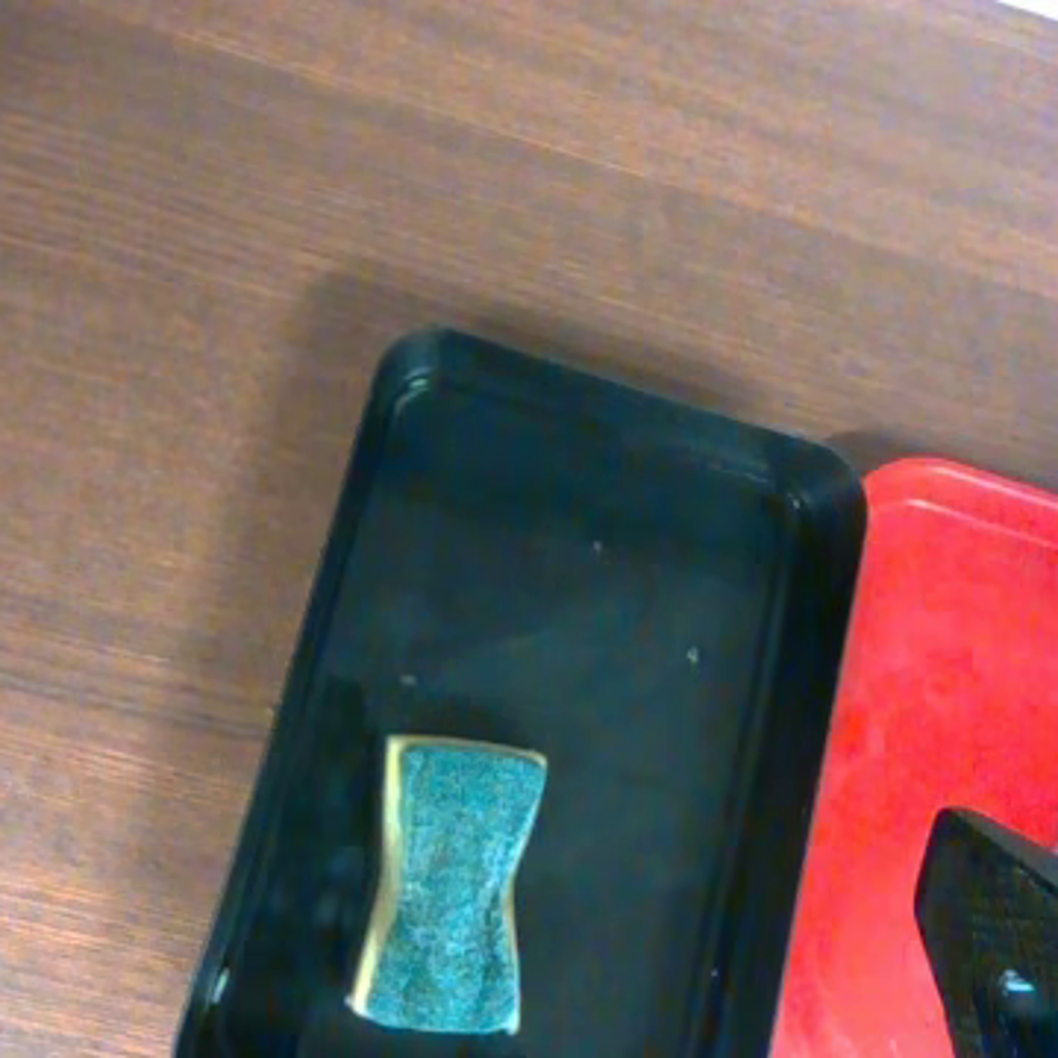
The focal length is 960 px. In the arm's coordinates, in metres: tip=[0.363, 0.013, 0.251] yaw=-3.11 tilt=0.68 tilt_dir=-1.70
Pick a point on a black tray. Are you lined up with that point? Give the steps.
Black tray: at (583, 592)
Where the gripper would land, going straight down: (360, 771)
Gap right in the picture ≈ 0.083 m
Gap up in the picture ≈ 0.067 m
Picture right, in the arm's axes = (cos(yaw), sin(yaw)) = (cos(-3.11), sin(-3.11)) = (-1.000, -0.032)
Picture up, in the arm's axes = (-sin(yaw), cos(yaw)) = (0.032, -1.000)
Move = gap right × picture right + gap up × picture up = 0.083 × (-1.000, -0.032) + 0.067 × (0.032, -1.000) = (-0.081, -0.070) m
Goal = tip + move = (0.363, 0.013) + (-0.081, -0.070) = (0.282, -0.057) m
Distance to move = √((-0.081)² + (-0.070)²) = 0.107 m
Lined up (within 0.02 m)? 0.107 ≥ 0.02, so no
